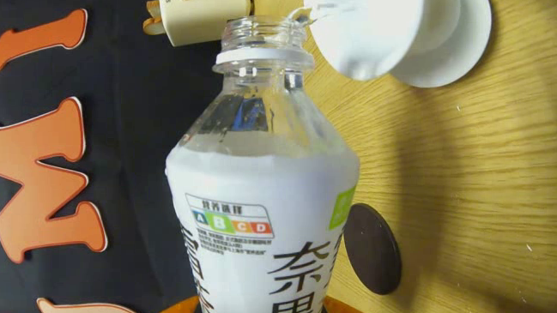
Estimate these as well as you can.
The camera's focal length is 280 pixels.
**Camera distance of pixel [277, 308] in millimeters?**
78 millimeters

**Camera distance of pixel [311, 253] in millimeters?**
74 millimeters

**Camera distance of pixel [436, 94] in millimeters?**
132 millimeters

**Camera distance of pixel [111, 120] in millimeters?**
466 millimeters

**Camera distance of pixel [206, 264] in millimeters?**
76 millimeters

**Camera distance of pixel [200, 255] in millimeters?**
77 millimeters

